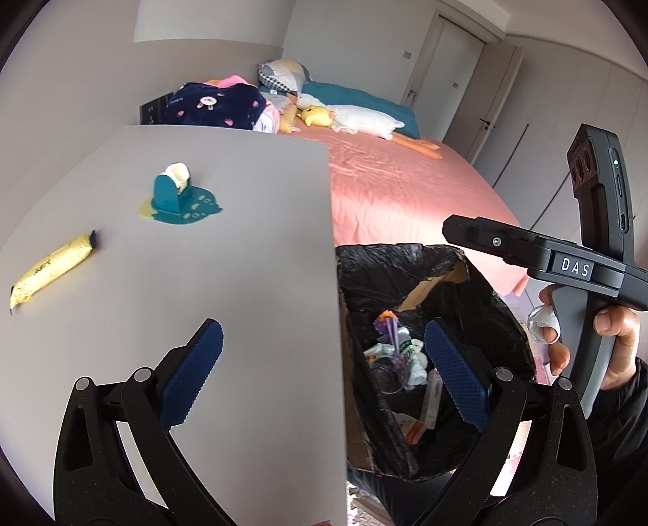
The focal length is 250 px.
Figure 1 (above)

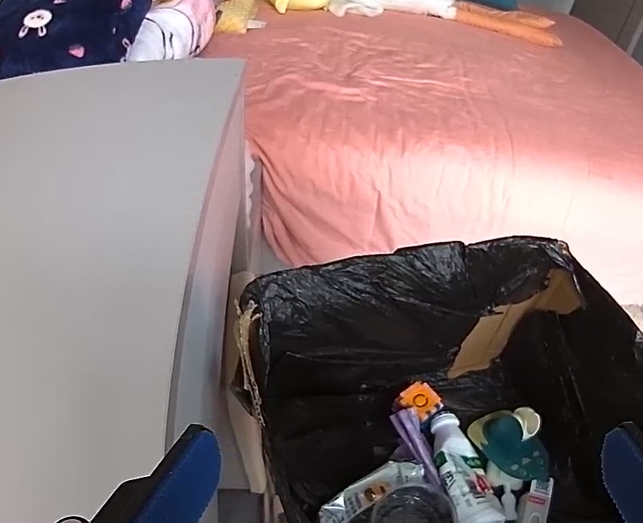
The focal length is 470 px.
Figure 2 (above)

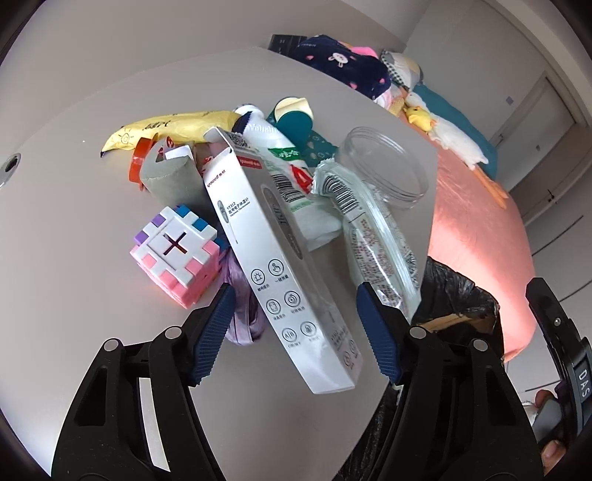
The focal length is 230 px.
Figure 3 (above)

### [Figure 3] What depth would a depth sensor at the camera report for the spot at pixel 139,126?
About 150 millimetres.

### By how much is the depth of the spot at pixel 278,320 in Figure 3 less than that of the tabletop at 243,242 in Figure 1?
143 millimetres.

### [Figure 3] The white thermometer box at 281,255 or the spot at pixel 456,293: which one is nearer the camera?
The white thermometer box at 281,255.

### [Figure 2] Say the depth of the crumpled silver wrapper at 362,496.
About 419 millimetres.

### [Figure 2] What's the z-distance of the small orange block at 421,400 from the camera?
About 484 millimetres.

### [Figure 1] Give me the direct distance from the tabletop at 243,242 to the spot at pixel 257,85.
About 1893 millimetres.

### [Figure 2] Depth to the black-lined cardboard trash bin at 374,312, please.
About 408 millimetres.

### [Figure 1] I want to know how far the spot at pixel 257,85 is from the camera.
About 1542 millimetres.

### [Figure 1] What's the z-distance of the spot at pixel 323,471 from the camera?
About 124 millimetres.

